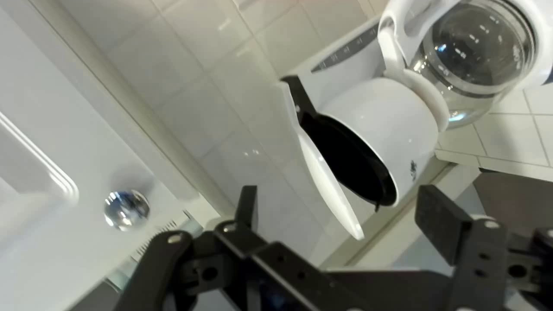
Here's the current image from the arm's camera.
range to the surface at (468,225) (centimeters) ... 12.5
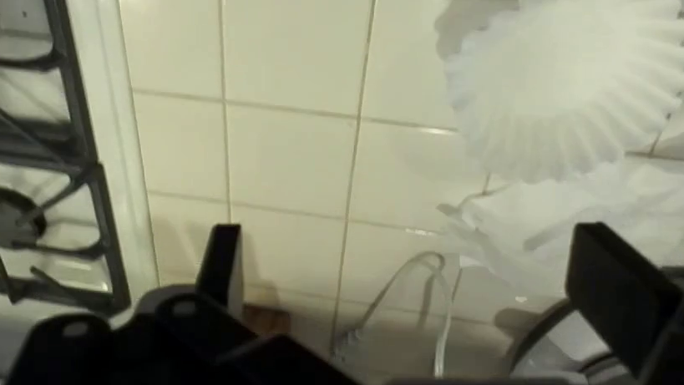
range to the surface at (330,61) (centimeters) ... 45.2
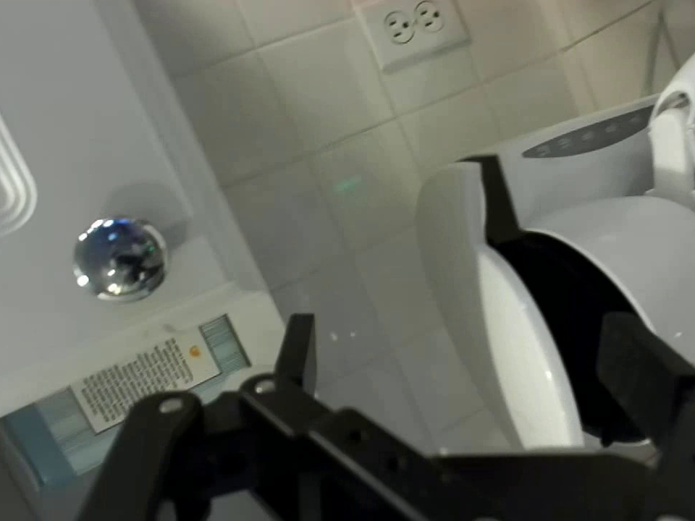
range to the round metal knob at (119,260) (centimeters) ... 18.8
